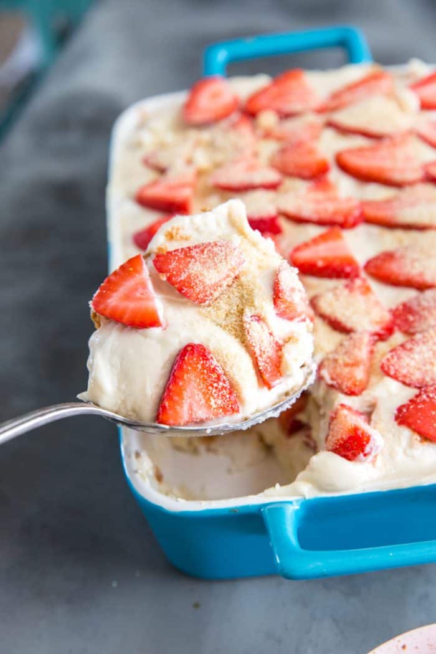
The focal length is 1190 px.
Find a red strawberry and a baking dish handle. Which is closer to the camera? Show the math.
Red strawberry: pixel (200, 269), depth ≈ 46.9 cm
Baking dish handle: pixel (286, 47), depth ≈ 68.7 cm
Compare the depths: 46.9 < 68.7
Closer to the camera: red strawberry
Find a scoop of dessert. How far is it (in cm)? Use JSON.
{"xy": [200, 326], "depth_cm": 46.2}
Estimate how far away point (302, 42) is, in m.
0.685
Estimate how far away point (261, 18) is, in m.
0.910
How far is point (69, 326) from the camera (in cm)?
65.6
